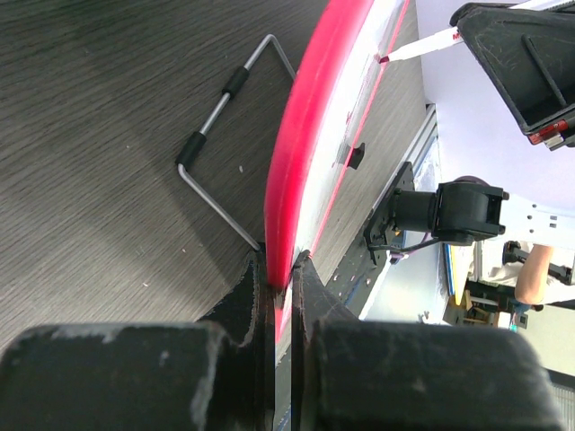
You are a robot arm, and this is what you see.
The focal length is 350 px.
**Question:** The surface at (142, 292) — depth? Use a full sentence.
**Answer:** The range from the camera to the surface at (142, 292) is 8.7 inches.

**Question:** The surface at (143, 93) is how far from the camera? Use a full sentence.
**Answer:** From the look of it, the surface at (143, 93) is 8.3 inches from the camera.

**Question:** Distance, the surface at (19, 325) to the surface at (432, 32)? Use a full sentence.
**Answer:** A string stretched from the surface at (19, 325) to the surface at (432, 32) would measure 28.1 inches.

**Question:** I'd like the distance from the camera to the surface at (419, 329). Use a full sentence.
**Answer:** The depth of the surface at (419, 329) is 1.3 inches.

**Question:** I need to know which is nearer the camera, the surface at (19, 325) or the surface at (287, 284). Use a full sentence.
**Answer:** Of the two, the surface at (19, 325) and the surface at (287, 284), the one nearest the camera is the surface at (287, 284).

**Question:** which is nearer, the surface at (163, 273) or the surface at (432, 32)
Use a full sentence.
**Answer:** Comparing the surface at (163, 273) with the surface at (432, 32), the nearer to the camera is the surface at (163, 273).

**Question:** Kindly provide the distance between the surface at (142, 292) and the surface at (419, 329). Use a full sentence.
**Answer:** Between the surface at (142, 292) and the surface at (419, 329), the distance is 8.6 inches.

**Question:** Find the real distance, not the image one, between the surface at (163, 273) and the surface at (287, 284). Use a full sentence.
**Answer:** From the surface at (163, 273) to the surface at (287, 284) it is 5.8 inches.

